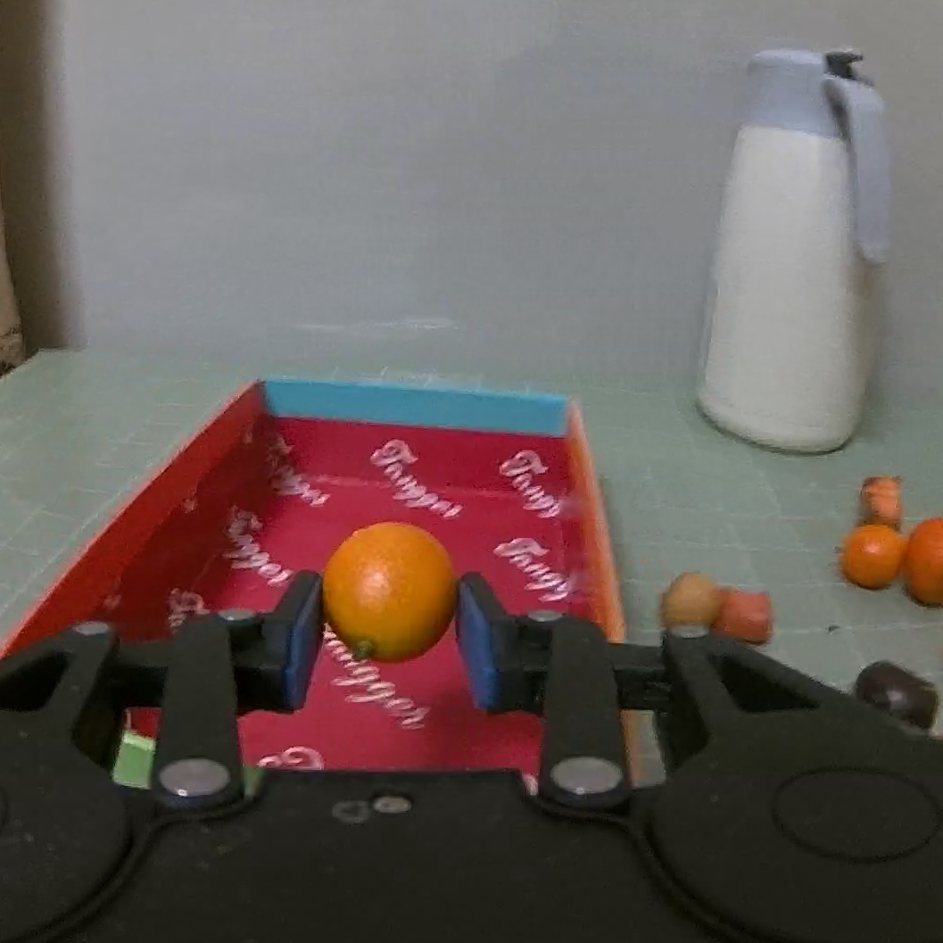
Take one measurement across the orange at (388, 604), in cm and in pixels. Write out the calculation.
Physical size ~ 3.2 cm
Edges: (384, 663), (395, 521)
Apparent size = sqrt((395 - 384)**2 + (663 - 521)**2) = 142 px
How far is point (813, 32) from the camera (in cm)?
40.0
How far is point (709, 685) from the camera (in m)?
0.077
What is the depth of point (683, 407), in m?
0.471
